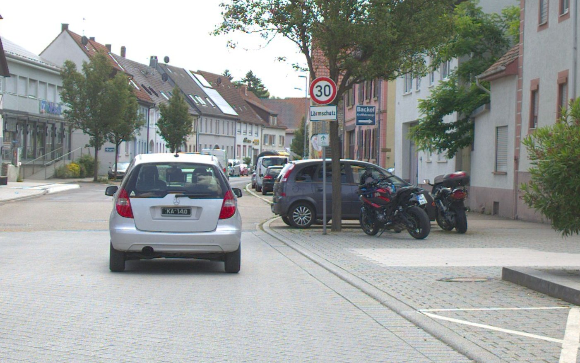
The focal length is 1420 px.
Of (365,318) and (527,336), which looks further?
(365,318)

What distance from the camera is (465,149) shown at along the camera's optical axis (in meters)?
47.2

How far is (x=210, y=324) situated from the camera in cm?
1271

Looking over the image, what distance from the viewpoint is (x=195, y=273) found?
60.6 feet

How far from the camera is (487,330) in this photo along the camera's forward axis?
12.3 metres

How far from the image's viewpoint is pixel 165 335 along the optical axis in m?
12.0

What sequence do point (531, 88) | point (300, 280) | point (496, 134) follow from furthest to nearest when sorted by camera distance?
point (496, 134) → point (531, 88) → point (300, 280)

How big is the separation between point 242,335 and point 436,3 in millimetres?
19017

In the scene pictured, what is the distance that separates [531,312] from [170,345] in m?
4.06

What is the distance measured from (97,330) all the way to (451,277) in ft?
22.3

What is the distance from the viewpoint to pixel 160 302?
578 inches

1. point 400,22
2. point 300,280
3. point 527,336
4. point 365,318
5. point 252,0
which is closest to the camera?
point 527,336

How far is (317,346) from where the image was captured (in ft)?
37.8

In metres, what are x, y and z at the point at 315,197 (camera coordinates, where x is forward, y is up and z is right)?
(33.30, -0.37, 0.60)

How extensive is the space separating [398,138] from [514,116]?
1094 inches

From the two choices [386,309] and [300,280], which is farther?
[300,280]

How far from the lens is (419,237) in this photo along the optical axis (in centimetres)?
2733

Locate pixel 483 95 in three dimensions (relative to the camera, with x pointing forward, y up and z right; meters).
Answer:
(46.31, 2.80, 6.32)

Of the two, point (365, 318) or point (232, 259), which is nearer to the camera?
point (365, 318)

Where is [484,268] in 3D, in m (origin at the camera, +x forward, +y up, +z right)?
(19.51, -1.19, 2.66)

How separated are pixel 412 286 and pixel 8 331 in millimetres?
5897

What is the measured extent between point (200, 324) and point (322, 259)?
29.5 feet

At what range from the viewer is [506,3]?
49.9 metres
